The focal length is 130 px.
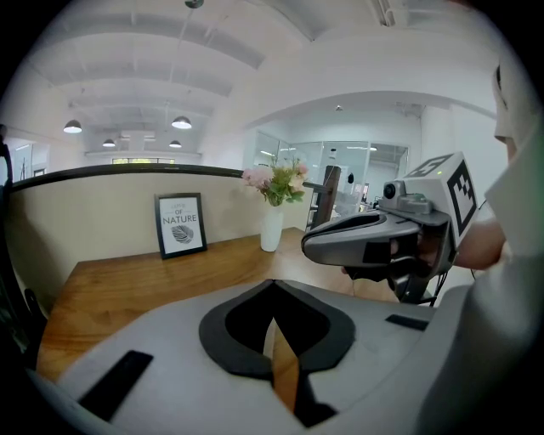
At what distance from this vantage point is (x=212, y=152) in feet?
12.809

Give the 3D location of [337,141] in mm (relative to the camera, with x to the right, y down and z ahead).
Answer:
(1634, -1922, 2783)

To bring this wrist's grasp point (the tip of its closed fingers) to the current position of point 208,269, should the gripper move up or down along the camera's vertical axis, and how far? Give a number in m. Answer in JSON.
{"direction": "down", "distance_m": 0.096}

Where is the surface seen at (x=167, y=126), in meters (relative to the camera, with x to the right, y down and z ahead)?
(-3.913, -3.394, 3.368)

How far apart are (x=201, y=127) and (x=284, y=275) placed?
19.922 ft

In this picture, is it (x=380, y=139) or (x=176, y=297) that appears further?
(x=380, y=139)

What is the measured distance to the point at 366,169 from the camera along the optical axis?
2519 millimetres

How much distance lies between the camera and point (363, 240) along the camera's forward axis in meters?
0.089

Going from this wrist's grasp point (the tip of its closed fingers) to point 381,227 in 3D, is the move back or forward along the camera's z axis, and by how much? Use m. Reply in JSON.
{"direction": "back", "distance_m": 0.018}

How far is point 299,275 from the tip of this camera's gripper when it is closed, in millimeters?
285

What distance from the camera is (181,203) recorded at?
36.5cm

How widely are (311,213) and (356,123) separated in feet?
9.451

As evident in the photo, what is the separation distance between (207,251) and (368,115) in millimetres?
3732

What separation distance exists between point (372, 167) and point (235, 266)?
17.505ft

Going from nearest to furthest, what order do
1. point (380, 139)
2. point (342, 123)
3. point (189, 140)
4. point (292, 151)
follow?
point (380, 139), point (342, 123), point (292, 151), point (189, 140)

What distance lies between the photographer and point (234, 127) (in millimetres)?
2773

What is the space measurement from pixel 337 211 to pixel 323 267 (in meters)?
3.301

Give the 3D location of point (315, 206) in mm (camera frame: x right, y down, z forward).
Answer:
(424, -107, 1221)

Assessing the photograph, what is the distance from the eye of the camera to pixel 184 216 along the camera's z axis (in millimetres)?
371

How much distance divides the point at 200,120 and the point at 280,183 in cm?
551.3

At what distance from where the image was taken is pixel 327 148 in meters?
3.055

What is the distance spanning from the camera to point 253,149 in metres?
3.076

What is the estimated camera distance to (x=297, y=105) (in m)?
1.572

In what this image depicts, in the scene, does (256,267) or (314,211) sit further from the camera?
(314,211)

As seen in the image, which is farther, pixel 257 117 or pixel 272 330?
pixel 257 117

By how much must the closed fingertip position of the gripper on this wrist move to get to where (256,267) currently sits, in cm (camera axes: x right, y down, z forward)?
(-5.8, 10.1, 26.3)

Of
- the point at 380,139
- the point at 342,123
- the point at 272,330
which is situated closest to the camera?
the point at 272,330
